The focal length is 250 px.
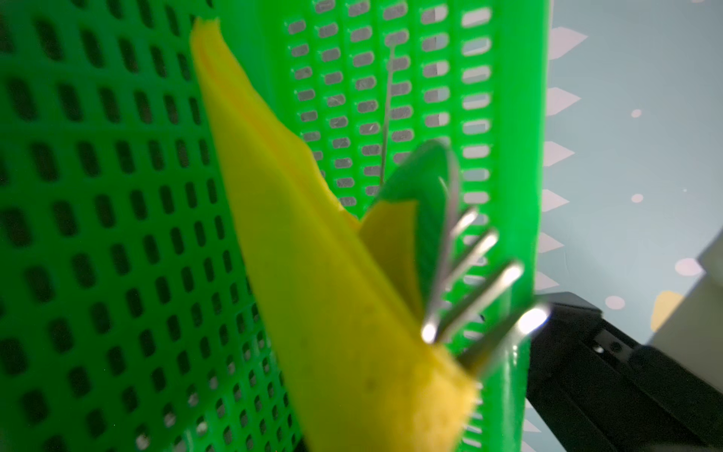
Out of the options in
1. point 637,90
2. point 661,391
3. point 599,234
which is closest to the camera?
point 661,391

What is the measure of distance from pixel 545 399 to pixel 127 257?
0.21m

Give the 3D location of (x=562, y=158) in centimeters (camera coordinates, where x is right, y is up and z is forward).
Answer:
(25.9, 7.4, 33.1)

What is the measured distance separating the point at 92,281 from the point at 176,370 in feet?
0.12

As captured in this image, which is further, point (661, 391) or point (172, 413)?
point (661, 391)

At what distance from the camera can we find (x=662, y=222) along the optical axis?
0.30 m

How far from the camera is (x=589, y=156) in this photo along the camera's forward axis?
0.32 m

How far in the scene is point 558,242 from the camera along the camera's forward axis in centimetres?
36.2

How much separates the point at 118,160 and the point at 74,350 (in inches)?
1.77

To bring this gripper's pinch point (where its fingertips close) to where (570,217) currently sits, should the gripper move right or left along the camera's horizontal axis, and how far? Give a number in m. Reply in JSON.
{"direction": "right", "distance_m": 0.283}

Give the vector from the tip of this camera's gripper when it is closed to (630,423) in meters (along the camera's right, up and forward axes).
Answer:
(0.133, -0.045, 0.032)

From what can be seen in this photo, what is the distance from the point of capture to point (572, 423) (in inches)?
5.42

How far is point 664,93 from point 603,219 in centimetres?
14.0

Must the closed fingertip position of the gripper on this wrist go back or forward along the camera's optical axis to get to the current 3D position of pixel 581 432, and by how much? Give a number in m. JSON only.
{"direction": "forward", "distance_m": 0.039}

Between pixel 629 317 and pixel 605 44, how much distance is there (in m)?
0.33

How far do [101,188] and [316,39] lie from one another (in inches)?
4.05

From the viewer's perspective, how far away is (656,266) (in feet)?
1.04

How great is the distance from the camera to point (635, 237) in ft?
1.05

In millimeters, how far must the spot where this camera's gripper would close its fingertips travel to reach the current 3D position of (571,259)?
399

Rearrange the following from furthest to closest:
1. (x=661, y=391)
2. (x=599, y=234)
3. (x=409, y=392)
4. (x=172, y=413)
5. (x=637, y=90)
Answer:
1. (x=599, y=234)
2. (x=637, y=90)
3. (x=661, y=391)
4. (x=172, y=413)
5. (x=409, y=392)

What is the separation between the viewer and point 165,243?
0.08 meters

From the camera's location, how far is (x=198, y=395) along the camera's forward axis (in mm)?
88

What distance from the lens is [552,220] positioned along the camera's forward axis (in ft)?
1.17

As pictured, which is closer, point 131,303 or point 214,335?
point 131,303

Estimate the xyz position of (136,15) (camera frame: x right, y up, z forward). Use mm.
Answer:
(-59, 49, 64)

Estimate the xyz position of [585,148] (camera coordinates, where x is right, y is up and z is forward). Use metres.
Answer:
(0.277, 0.082, 0.317)
